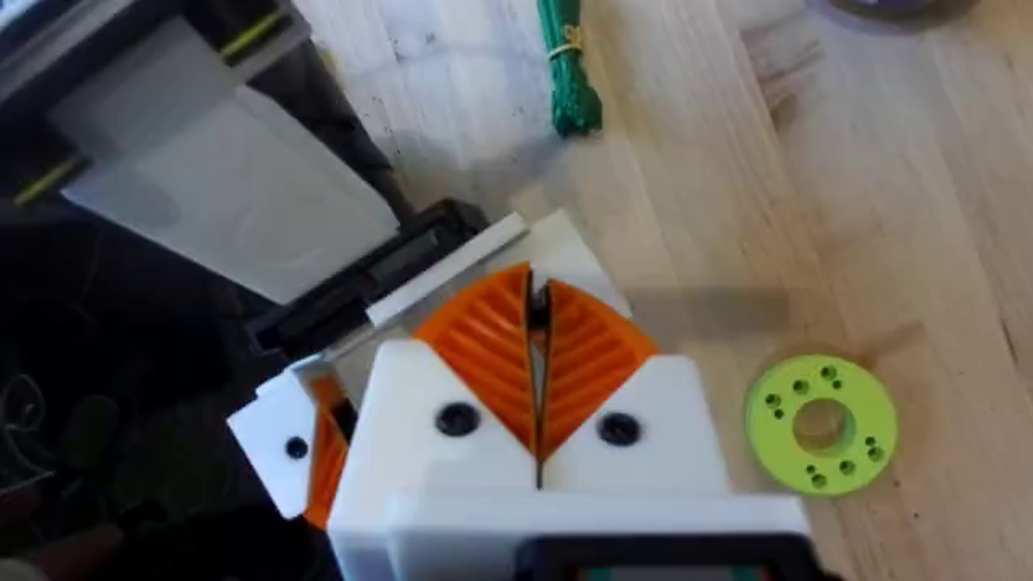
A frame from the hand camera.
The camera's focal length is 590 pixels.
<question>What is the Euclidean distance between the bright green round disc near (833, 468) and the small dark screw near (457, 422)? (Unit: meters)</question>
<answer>Approximately 0.321 meters.</answer>
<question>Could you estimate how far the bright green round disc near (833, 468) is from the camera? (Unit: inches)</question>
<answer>Approximately 14.6 inches.</answer>
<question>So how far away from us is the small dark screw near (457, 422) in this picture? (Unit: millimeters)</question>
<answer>Approximately 143 millimeters.</answer>
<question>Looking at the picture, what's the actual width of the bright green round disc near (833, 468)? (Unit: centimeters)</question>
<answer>Approximately 9.0 centimeters.</answer>
